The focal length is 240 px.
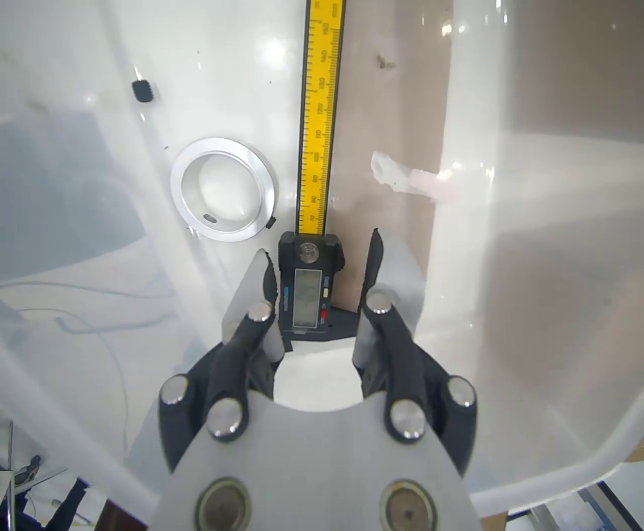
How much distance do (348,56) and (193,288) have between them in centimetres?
14.6

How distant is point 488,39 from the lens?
0.100 m

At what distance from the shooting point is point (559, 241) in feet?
0.330

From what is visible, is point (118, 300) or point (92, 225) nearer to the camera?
point (92, 225)

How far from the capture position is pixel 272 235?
133mm

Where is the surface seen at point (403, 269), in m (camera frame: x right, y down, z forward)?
(0.034, 0.006, 0.098)

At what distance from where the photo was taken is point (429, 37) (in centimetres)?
9.9

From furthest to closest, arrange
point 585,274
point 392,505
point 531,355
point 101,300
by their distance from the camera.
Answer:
point 101,300 → point 531,355 → point 585,274 → point 392,505

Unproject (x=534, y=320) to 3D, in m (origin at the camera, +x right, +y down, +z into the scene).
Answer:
(0.112, 0.034, 0.121)

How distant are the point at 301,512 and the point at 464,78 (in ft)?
0.533

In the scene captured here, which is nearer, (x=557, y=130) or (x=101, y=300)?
(x=557, y=130)

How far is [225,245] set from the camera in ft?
0.441

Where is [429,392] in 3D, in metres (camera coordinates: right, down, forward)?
(0.031, 0.040, 0.068)

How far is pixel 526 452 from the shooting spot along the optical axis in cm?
10.4

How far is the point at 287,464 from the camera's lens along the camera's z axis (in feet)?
0.164

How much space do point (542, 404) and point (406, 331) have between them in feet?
0.354

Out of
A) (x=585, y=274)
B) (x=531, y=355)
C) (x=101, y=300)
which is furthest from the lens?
(x=101, y=300)

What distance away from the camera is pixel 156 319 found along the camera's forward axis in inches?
6.10

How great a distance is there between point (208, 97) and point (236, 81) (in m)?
0.014

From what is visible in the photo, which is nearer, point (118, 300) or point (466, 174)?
point (466, 174)

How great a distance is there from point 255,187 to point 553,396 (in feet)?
0.598

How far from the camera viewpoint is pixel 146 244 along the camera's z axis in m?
0.132

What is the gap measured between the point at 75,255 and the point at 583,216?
0.830 ft
